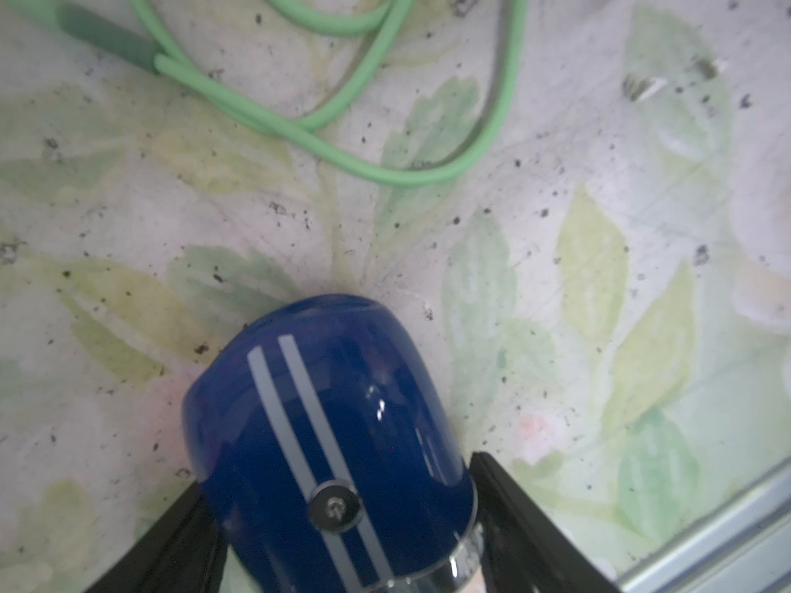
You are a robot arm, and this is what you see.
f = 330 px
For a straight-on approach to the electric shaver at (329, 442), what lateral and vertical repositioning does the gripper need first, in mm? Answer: Left: 6 millimeters, up: 33 millimeters
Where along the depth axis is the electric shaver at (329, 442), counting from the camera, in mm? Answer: ~65 millimeters
